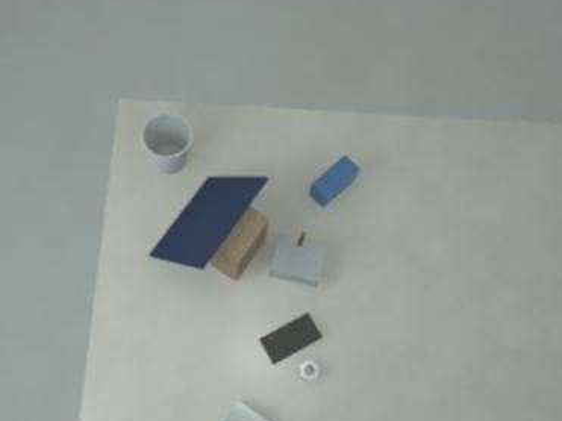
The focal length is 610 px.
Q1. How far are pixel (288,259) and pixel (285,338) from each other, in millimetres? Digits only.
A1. 118

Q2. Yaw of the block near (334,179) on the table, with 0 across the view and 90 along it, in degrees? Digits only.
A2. 44

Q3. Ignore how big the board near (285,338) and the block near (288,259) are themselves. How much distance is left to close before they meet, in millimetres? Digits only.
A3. 43

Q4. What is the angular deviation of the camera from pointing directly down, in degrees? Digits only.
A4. 23

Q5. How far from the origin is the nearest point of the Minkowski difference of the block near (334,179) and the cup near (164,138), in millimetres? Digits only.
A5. 195

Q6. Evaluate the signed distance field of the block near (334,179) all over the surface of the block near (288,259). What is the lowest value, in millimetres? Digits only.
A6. 71

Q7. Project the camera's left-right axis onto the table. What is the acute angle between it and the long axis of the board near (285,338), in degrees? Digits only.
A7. 30

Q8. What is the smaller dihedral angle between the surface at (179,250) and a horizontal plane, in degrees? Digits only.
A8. 49

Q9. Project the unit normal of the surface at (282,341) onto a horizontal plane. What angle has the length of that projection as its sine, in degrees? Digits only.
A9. 1

